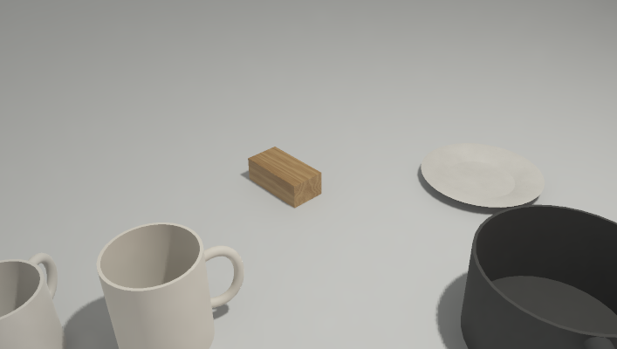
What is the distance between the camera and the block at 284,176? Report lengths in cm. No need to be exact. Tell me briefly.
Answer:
Roughly 71 cm.
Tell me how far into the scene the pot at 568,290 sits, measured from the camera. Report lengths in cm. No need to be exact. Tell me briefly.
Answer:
Estimated at 58 cm.
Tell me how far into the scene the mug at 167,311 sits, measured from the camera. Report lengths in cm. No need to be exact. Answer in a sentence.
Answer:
It's roughly 46 cm from the lens.
